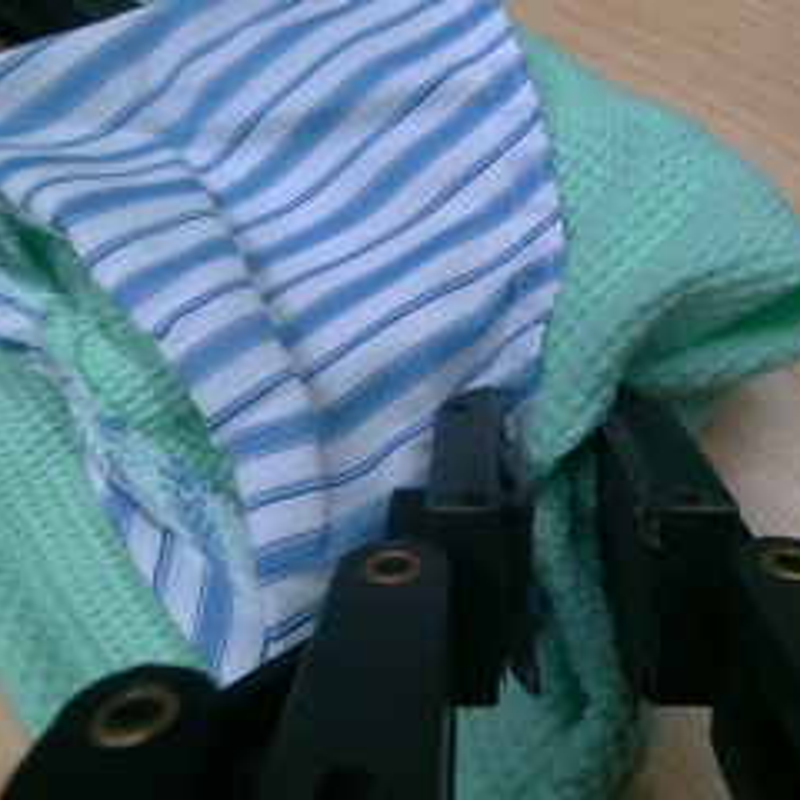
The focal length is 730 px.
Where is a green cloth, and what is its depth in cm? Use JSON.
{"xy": [708, 291], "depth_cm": 8.6}
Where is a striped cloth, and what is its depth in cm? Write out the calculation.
Position in the image: (271, 158)
Endpoints: (62, 385), (518, 54)
Size in the image = √((518 - 62)² + (385 - 54)²) = 563 px
Physical size ≈ 8.5 cm
Depth = focal length · physical size / size in the image = 730 · 8.5 / 563 = 11.0 cm
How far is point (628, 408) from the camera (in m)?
0.087
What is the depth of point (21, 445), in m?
0.103
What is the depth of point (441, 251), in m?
0.105
